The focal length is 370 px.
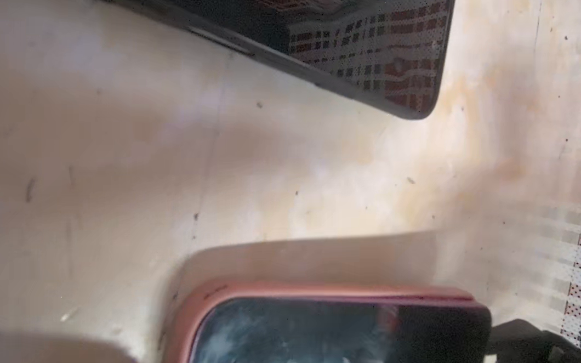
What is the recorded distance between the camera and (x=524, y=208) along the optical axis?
29.7cm

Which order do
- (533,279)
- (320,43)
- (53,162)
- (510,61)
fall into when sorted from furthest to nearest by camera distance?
1. (533,279)
2. (510,61)
3. (320,43)
4. (53,162)

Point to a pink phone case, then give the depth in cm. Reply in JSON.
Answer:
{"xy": [191, 314], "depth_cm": 10.2}

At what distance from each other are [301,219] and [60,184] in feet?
0.229

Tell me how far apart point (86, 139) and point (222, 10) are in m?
0.041

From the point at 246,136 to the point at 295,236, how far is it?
38 millimetres

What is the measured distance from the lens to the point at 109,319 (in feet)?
0.308

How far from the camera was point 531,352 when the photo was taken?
191mm

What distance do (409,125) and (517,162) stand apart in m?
0.158

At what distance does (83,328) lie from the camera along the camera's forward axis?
90 mm

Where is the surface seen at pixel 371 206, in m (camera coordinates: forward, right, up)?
(0.154, 0.035, -0.010)

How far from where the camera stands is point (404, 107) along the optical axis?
0.460ft

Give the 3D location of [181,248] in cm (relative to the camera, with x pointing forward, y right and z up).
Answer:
(10.3, -2.8, -1.7)

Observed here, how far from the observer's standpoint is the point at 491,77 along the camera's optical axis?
0.212 m

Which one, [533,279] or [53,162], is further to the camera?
[533,279]

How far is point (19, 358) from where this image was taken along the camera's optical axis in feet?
0.274

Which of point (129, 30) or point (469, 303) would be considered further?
point (469, 303)

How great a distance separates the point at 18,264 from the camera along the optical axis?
0.081 metres
